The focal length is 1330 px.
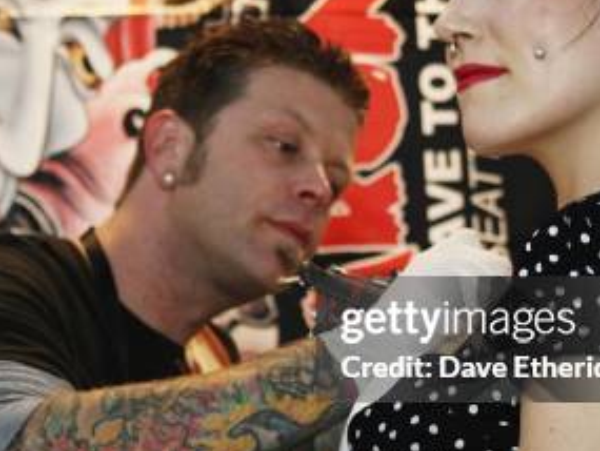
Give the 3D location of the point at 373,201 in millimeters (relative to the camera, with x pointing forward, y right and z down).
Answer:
(2639, 144, -48)

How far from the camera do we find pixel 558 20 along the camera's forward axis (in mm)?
1131

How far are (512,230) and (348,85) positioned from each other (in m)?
0.59

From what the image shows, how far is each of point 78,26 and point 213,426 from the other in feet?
4.43

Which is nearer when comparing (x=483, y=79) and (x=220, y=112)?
(x=483, y=79)

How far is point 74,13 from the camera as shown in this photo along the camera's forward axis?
256 cm

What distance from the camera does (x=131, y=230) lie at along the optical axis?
196 centimetres

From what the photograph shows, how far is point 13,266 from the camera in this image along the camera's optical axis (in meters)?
1.66

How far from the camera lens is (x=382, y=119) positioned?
2.66m

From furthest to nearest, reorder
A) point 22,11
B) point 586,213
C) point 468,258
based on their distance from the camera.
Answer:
point 22,11, point 468,258, point 586,213

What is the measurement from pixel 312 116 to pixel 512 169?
64 cm

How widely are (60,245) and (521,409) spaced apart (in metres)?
1.01

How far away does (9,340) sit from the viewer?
1.51 m

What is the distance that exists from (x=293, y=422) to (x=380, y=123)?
1354mm

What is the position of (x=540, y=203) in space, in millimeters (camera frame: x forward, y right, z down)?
(2652, 468, -44)

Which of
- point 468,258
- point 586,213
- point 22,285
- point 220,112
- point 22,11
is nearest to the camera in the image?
point 586,213

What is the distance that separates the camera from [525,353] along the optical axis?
3.24 feet

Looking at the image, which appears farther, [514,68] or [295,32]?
[295,32]

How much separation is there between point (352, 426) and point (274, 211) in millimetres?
947

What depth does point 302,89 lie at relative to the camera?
2.17 meters

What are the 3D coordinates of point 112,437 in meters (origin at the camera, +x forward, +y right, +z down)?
(1.39, -0.20, 0.22)

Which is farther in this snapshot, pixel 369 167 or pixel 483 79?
pixel 369 167

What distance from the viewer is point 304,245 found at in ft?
7.03
